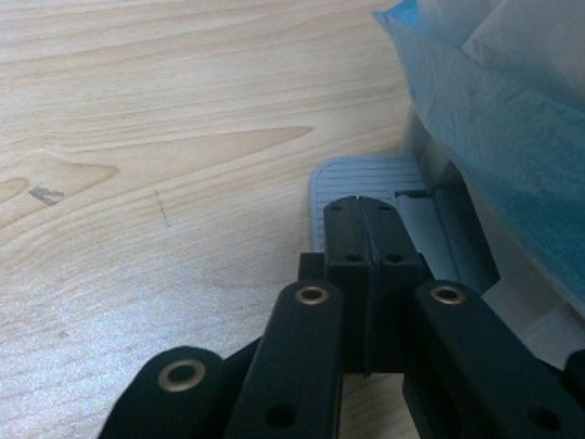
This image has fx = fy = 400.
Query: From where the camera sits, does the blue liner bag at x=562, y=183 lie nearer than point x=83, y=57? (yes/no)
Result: Yes
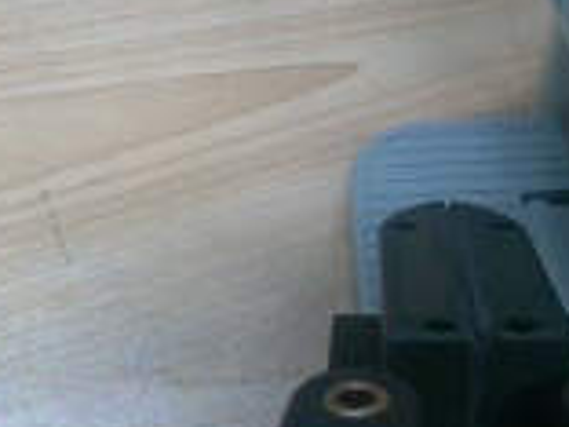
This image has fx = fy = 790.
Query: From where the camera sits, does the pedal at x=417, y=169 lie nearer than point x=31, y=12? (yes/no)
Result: Yes
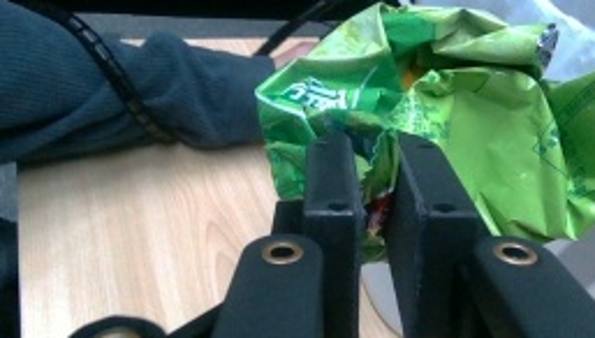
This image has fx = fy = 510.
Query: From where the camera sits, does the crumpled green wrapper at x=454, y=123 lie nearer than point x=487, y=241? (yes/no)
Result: No
